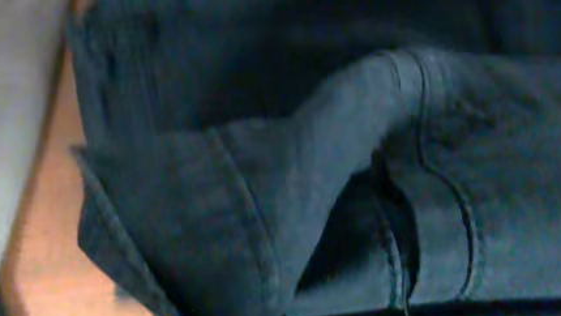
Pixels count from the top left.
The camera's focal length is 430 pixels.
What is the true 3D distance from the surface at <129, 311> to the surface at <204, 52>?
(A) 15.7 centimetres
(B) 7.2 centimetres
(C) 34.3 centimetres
A
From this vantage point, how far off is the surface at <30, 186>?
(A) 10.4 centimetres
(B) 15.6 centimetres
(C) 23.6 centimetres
C
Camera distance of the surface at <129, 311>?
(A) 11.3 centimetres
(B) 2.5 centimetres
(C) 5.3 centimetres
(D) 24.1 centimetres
D
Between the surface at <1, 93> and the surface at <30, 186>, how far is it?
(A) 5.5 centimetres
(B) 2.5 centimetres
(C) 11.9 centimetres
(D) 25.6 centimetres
A
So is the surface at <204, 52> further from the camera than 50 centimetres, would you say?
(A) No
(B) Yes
A
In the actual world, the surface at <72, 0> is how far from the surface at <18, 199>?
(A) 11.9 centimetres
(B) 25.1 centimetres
A
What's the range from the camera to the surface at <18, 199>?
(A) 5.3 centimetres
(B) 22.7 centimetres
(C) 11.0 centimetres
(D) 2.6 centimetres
B
